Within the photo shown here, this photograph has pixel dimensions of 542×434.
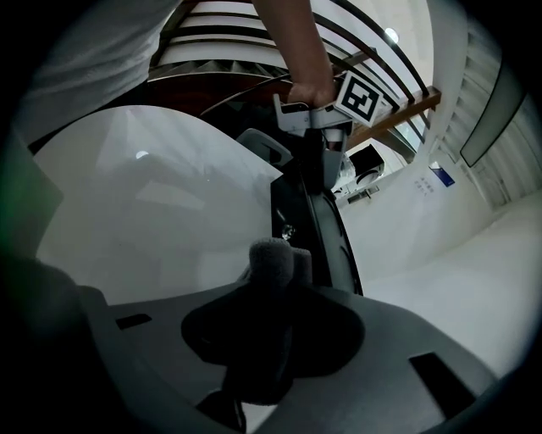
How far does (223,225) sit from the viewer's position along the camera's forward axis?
0.138m

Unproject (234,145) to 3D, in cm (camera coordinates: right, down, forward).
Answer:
(-7.2, -13.5, 21.5)

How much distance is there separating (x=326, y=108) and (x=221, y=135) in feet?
0.587

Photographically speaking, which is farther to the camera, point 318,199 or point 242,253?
point 318,199

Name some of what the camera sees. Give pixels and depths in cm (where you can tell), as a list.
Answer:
- box (326,228): 17.0 cm
- dark grey cloth (273,261)

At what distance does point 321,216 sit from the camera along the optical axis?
0.175 m

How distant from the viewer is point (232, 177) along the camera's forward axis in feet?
0.589

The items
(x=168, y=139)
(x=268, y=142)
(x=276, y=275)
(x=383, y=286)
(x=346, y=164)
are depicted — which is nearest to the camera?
(x=276, y=275)

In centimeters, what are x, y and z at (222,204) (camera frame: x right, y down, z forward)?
(-6.0, -1.6, 14.8)

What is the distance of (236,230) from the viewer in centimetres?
14.9

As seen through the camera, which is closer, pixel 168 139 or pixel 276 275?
pixel 276 275

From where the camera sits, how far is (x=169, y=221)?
0.095 meters

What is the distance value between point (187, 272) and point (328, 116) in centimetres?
24.7

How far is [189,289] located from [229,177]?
0.148 m

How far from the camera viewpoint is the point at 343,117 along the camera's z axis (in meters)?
0.140

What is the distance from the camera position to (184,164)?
12.5 cm

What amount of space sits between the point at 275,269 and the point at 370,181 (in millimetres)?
3254

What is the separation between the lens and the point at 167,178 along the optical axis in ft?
0.344
